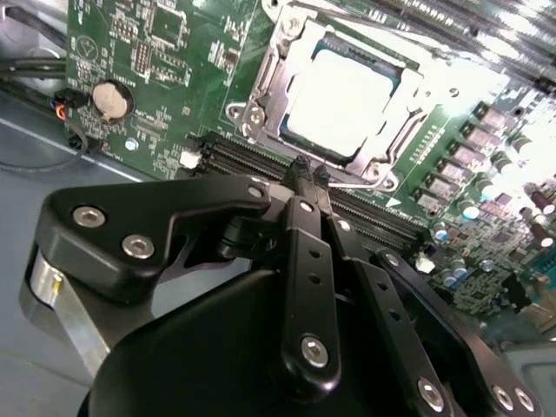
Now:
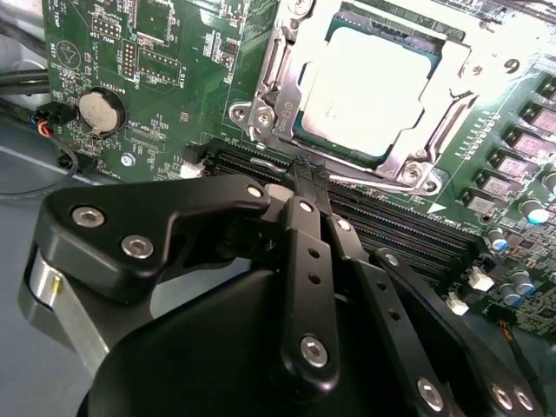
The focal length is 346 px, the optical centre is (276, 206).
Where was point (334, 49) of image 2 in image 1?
[317, 66]
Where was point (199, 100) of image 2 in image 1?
[200, 98]
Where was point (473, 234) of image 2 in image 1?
[421, 226]
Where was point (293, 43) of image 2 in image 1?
[284, 58]
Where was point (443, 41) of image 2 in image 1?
[402, 68]
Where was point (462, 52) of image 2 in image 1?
[417, 78]
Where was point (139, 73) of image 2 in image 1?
[150, 70]
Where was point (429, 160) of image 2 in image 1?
[389, 162]
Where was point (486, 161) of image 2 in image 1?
[434, 166]
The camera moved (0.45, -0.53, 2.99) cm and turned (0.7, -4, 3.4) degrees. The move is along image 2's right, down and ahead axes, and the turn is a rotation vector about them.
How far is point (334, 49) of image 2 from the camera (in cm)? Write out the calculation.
Match in image 1: (317, 66)
Lens distortion: small
With the camera's turn undone = (317, 66) rotated by (-0.7, 4, -3.4) degrees = (333, 67)
Disparity in y = 67 - 49 = 18 px
Pixels from centre = 67 - 206 = -139 px
Depth = (focal length · move down - pixels from centre · move ahead) / disparity = (346 · (-0.53) - (-139) · 2.99) / 18 = (-183.38 - (-415.61)) / 18 = 232.23 / 18 = 12.9 cm
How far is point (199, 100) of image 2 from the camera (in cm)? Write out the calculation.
Match in image 1: (200, 98)
Lens distortion: small
With the camera's turn undone = (200, 98) rotated by (-0.7, 4, -3.4) degrees = (219, 108)
Disparity in x = 219 - 199 = 20 px
Pixels from centre = 219 - 276 = -57 px
Depth = (focal length · move right - pixels from centre · move ahead) / disparity = (346 · 0.45 - (-57) · 2.99) / 20 = (155.7 - (-170.43)) / 20 = 326.13 / 20 = 16.3 cm
